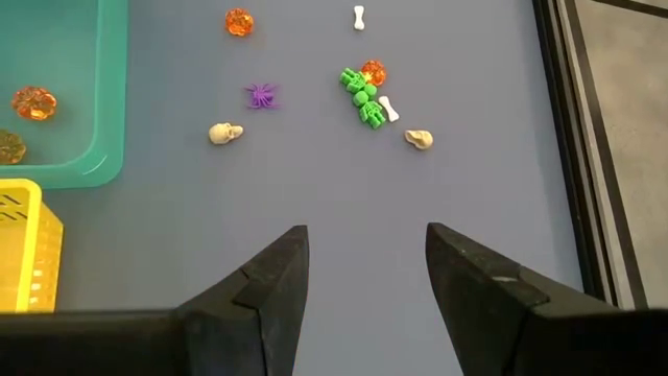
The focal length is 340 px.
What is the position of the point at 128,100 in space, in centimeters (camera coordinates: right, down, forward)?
(-15.6, -6.6, 25.8)

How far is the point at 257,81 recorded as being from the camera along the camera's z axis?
0.29m

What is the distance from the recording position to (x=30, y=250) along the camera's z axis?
6.71 inches

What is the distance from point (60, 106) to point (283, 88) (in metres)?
0.16

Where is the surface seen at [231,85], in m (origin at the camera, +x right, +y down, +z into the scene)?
(-0.084, -0.084, 0.281)

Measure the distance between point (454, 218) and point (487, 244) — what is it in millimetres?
38

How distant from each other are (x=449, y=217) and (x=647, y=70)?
257.7 centimetres

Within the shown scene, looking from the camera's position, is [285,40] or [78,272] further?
[285,40]

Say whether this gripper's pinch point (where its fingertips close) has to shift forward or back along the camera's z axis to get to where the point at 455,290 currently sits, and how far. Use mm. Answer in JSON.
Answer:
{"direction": "back", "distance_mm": 24}

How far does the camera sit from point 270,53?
29.8 centimetres

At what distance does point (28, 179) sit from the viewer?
186mm

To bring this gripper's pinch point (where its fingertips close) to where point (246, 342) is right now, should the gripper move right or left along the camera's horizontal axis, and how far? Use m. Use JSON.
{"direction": "left", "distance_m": 0.024}

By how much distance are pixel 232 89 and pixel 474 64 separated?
247 millimetres

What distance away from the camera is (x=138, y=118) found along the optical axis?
0.26m

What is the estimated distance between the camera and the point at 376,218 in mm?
281

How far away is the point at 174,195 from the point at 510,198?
0.29 metres

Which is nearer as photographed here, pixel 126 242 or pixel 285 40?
pixel 126 242

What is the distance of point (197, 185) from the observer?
0.25m

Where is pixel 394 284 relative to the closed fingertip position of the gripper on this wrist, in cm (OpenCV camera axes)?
(3.8, 5.9, 16.1)

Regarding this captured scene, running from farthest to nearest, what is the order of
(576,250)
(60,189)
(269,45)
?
(576,250)
(269,45)
(60,189)

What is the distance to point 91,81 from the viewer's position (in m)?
0.25

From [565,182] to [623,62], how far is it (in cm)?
234.0

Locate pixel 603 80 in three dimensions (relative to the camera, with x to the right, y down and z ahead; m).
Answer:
(1.534, -0.599, 1.903)

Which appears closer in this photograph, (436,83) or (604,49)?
(436,83)

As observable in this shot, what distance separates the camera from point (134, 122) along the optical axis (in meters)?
0.26

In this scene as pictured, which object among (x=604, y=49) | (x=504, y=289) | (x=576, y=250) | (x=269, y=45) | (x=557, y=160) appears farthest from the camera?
(x=604, y=49)

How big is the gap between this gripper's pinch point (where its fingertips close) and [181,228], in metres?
0.18
